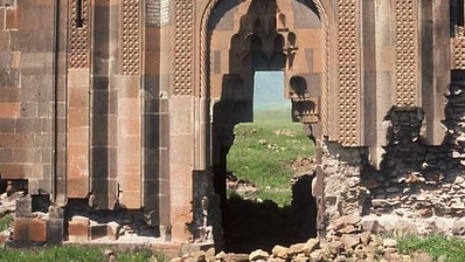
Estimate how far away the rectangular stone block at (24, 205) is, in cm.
884.4
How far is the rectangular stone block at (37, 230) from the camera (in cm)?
879.7
